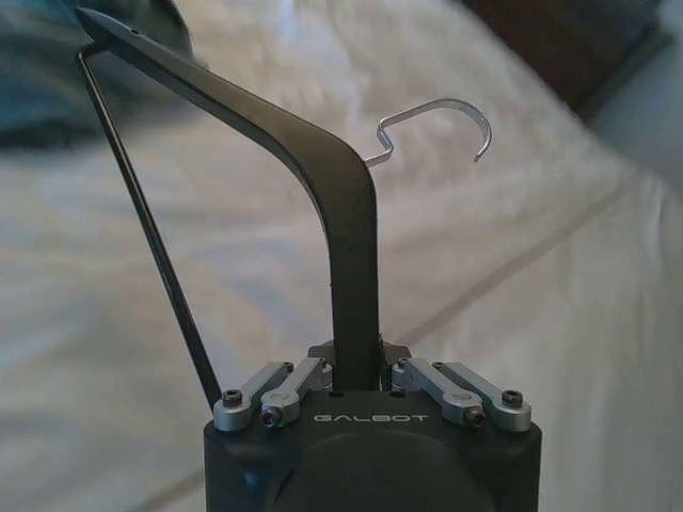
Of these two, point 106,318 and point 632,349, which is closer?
point 106,318

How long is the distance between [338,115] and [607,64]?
260.8 cm

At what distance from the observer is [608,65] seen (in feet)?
8.236

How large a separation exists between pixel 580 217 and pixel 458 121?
32.7 centimetres

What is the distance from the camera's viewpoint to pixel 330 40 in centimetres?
86.4

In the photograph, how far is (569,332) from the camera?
1.654 feet

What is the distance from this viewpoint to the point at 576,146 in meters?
1.265

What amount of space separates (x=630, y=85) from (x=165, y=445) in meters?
3.578

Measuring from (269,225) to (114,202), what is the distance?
0.516ft

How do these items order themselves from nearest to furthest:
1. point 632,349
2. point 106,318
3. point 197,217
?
1. point 106,318
2. point 197,217
3. point 632,349

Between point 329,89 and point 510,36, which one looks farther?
point 510,36

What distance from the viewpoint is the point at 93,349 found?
0.314m

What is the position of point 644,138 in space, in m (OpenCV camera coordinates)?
(2.126, -0.840, 2.859)

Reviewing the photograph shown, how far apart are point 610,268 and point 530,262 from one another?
190mm

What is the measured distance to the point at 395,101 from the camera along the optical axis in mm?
852

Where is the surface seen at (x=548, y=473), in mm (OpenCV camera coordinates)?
(191, 194, 375)

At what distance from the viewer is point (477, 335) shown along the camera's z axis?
0.455 m

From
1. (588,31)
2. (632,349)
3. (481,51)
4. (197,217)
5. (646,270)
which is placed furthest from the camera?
(588,31)

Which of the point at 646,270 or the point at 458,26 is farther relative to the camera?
the point at 458,26

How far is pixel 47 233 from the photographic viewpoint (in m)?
0.359

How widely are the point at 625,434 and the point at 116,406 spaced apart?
499 millimetres

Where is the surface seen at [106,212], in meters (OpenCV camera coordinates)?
(-0.218, -0.044, 0.394)

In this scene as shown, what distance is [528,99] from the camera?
1.321 meters
